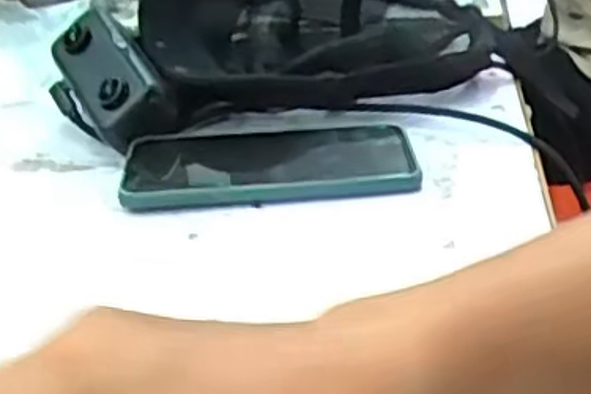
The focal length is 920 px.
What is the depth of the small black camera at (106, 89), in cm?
56.3
